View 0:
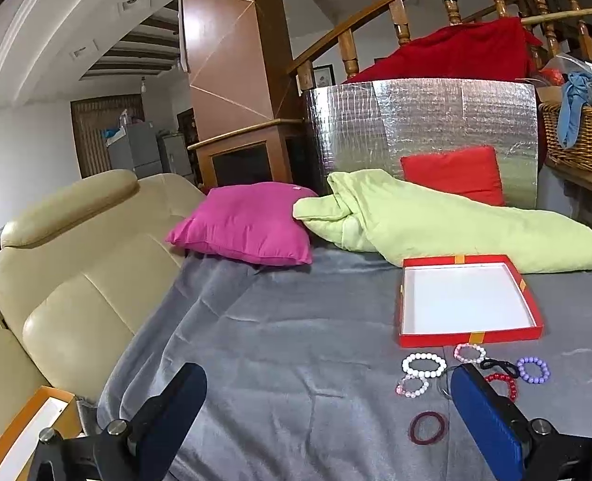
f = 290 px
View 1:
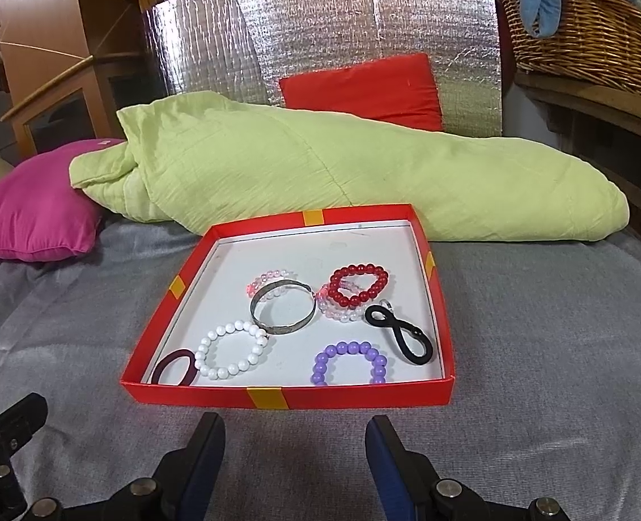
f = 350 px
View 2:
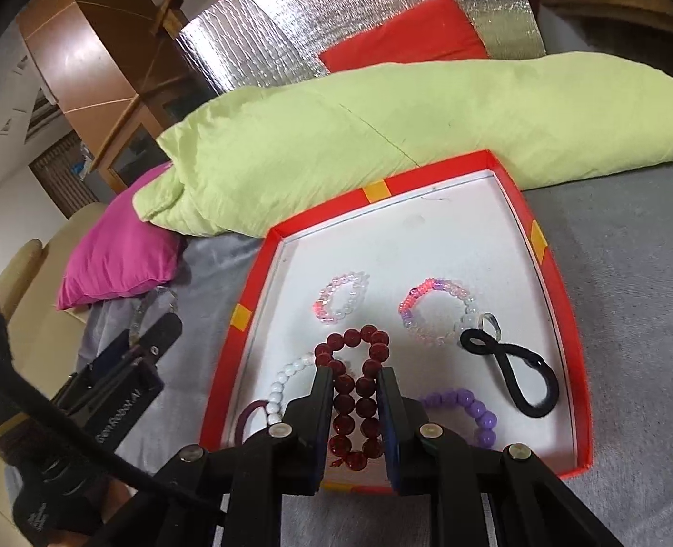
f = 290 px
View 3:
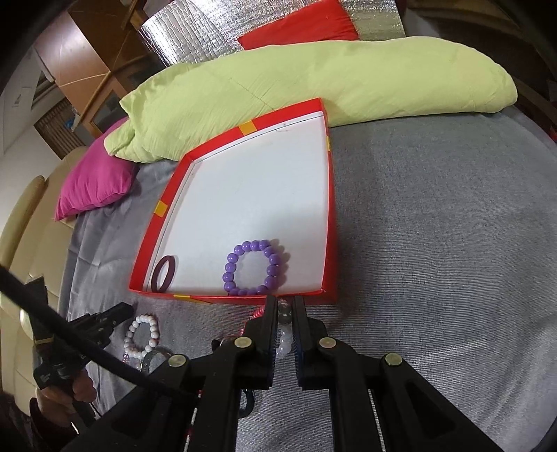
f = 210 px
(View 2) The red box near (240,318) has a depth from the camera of 278 mm.
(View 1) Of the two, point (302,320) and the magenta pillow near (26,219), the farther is the magenta pillow near (26,219).
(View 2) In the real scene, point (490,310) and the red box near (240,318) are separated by 225 mm, point to point.
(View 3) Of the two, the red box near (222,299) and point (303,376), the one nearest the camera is point (303,376).
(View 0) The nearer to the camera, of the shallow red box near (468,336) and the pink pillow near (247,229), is the shallow red box.
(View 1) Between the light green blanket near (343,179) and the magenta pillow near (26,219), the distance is 549 mm.
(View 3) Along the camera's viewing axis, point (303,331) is 85 mm out.
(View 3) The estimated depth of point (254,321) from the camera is 99 mm.
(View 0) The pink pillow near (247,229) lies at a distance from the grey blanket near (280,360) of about 390 mm.
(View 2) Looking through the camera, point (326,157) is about 290 mm away.
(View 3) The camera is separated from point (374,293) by 137 mm.
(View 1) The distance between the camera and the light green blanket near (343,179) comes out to 429 mm.
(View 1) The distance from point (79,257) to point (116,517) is 643 mm.
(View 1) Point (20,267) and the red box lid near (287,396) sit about 619 mm from each other.
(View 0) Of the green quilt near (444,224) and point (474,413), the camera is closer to point (474,413).
